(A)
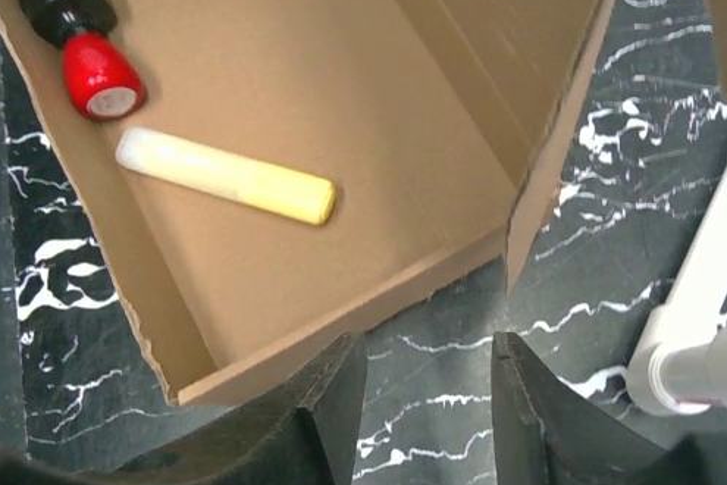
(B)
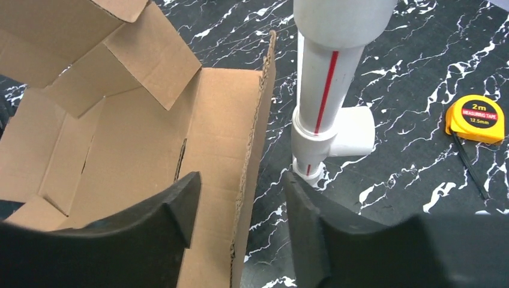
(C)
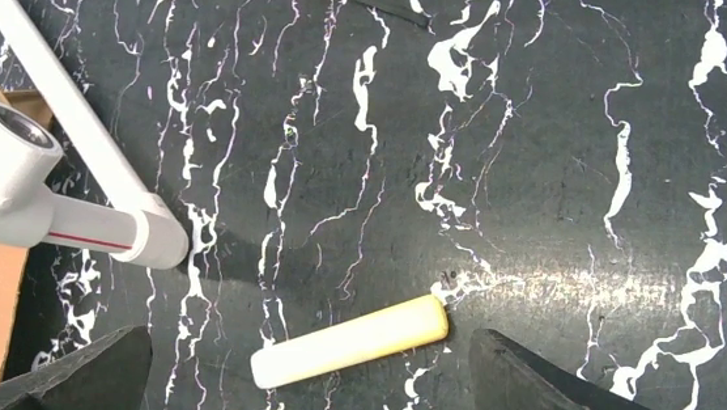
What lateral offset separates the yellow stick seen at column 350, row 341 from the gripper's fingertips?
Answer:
Probably 0.7 in to the right.
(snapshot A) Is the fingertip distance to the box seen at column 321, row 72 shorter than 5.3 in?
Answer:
no
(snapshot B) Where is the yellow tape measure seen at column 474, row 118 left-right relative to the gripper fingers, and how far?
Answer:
11.1 in to the right to line up with the yellow tape measure seen at column 474, row 118.
